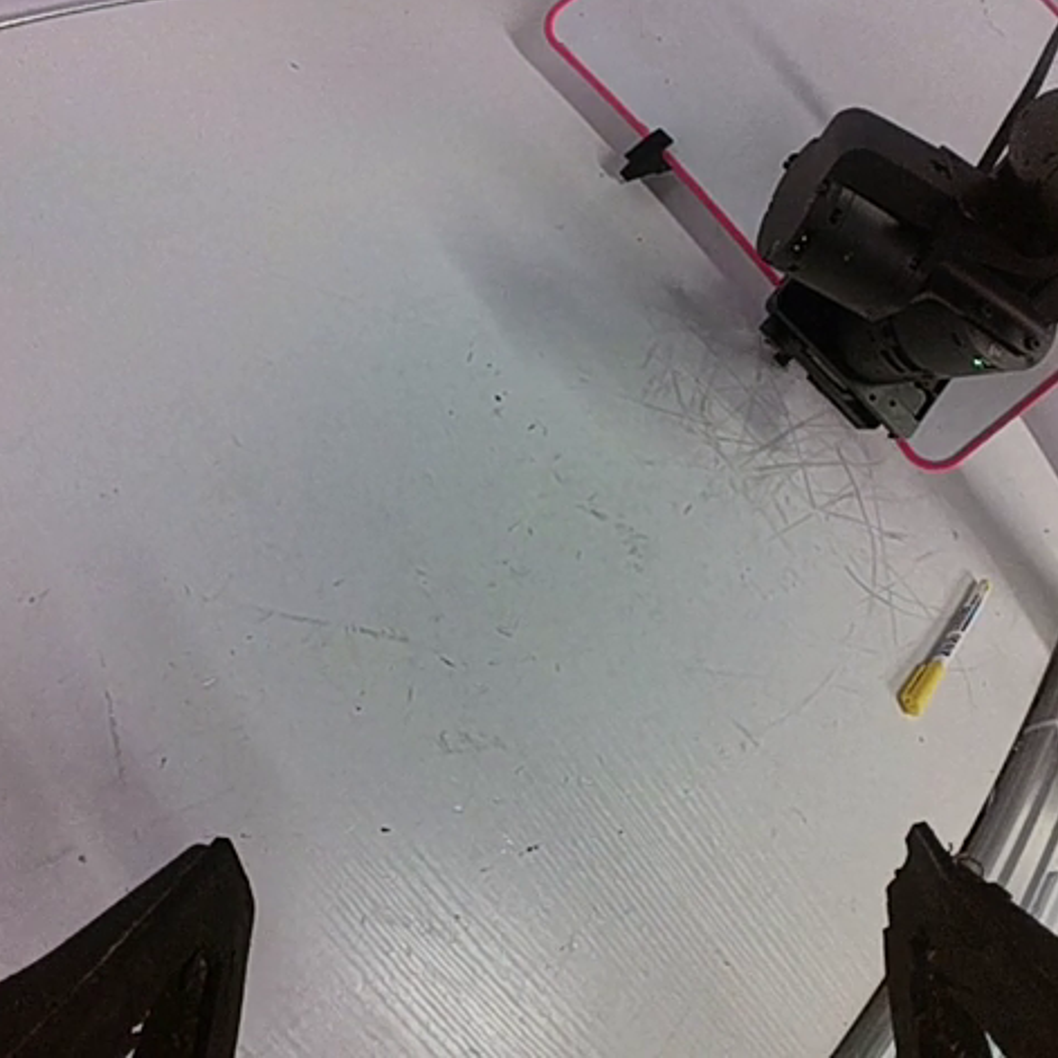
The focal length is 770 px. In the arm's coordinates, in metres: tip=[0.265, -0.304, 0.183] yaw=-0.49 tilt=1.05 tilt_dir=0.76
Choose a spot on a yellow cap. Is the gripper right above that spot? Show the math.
Yellow cap: at (917, 692)
Going straight down, the gripper lands at: (325, 886)
Error right in the image: about 0.310 m
Error up in the image: about 0.102 m
Image right, in the arm's axes = (cos(yaw), sin(yaw)) = (cos(-0.49), sin(-0.49)) = (0.882, -0.471)
Image up, in the arm's axes = (-sin(yaw), cos(yaw)) = (0.471, 0.882)
Move = error right * image right + error up * image up = 0.310 * (0.882, -0.471) + 0.102 * (0.471, 0.882) = (0.321, -0.056) m
Goal = tip + move = (0.265, -0.304) + (0.321, -0.056) = (0.586, -0.360) m
Distance to move = sqrt(0.321^2 + (-0.056)^2) = 0.326 m
Lined up (within 0.02 m)? 0.326 >= 0.02, so no
